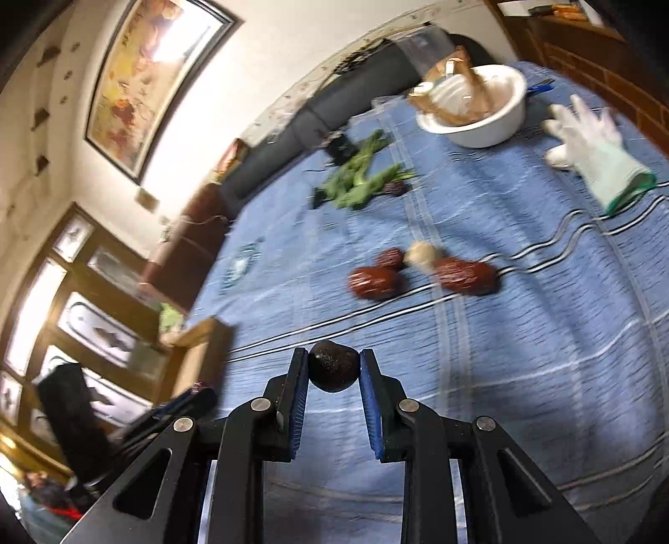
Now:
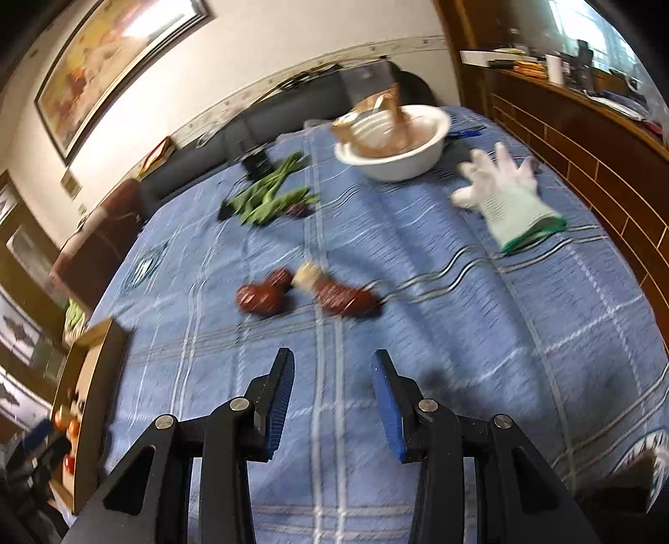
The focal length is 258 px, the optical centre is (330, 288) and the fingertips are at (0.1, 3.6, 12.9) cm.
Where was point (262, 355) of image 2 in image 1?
[381, 340]
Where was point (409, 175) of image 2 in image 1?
[499, 138]
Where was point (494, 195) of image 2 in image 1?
[586, 153]
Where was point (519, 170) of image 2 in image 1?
[602, 123]
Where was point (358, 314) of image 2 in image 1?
[478, 290]
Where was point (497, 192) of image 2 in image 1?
[588, 149]
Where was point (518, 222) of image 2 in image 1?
[615, 181]
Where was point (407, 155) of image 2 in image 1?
[494, 118]
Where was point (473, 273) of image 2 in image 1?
[584, 239]
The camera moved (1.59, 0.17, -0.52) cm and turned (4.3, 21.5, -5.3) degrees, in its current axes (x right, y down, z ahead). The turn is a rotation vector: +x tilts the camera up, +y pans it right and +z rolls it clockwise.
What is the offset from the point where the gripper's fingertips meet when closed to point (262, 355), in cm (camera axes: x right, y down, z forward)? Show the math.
Same point in image 1: (381, 340)
Lens distortion: too large to triangulate
Depth by eye ≈ 19.9 cm
Right of the camera ≈ -5.5 cm
Down from the camera ≈ 5.4 cm
From the fingertips = (right, down, depth) - fingertips = (-5.5, 5.4, 19.9) - (0.1, 3.6, 12.9) = (-5.6, 1.8, 7.0) cm
Is that point where the fingertips would close? no
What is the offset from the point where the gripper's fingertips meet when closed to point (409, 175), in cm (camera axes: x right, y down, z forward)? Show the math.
Same point in image 1: (499, 138)
Lens distortion: too large to triangulate
Depth by eye ≈ 26.3 cm
Right of the camera ≈ 9.0 cm
Down from the camera ≈ -12.9 cm
From the fingertips = (right, down, depth) - fingertips = (9.0, -12.9, 26.3) - (0.1, 3.6, 12.9) = (8.9, -16.5, 13.4) cm
Is that point where the fingertips would close? no
